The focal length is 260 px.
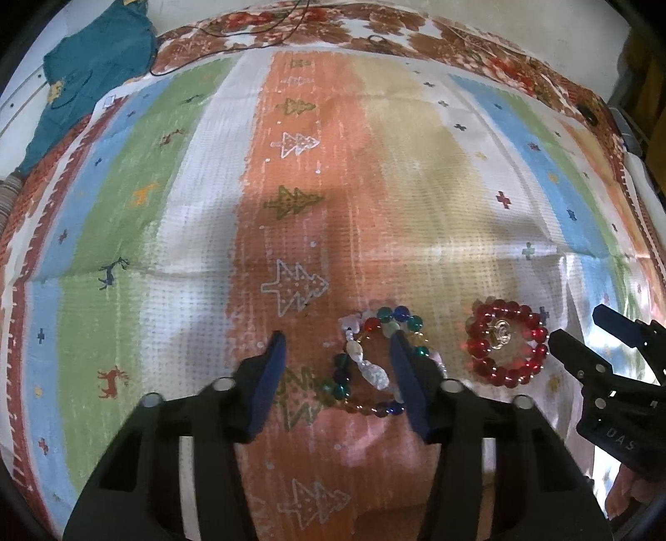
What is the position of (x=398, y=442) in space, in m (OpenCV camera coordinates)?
(0.035, 0.097, 0.123)

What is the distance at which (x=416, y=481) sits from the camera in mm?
111

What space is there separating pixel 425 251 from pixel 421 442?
12.5 cm

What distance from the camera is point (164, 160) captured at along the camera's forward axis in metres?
0.19

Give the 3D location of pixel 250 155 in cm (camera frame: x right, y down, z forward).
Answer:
(-7.4, -10.2, 19.3)

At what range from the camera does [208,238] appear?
159 mm

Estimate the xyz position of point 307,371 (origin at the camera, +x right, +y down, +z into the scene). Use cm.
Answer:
(-1.7, 5.4, 13.5)

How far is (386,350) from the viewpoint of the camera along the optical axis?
5.66 inches

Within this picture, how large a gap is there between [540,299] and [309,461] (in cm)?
20.3

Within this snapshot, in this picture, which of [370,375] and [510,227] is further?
[510,227]

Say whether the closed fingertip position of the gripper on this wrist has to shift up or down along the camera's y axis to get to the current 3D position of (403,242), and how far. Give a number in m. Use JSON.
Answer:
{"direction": "up", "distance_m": 0.056}

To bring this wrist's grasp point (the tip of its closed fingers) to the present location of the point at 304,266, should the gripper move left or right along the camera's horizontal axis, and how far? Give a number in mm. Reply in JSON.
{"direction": "left", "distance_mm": 20}

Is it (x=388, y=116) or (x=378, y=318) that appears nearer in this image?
(x=378, y=318)

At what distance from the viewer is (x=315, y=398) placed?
12.9 cm

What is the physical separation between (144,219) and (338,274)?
16.2cm

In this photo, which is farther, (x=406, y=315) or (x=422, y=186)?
(x=422, y=186)

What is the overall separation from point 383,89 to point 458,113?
0.332 ft

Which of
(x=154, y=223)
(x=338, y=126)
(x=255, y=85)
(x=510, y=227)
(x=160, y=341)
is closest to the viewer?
(x=160, y=341)

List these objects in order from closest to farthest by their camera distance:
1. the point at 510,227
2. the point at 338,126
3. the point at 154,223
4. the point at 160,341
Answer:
the point at 160,341 → the point at 154,223 → the point at 510,227 → the point at 338,126

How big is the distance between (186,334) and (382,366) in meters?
0.12

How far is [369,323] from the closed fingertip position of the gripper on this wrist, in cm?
2.3

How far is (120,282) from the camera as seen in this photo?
136 mm

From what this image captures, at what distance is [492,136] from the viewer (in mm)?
243

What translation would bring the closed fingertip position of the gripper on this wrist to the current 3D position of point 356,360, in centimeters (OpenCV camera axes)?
(1.1, 1.1, 0.1)

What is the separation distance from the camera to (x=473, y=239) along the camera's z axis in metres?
0.17

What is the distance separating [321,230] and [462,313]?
0.11 meters

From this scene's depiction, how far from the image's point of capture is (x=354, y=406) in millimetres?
129
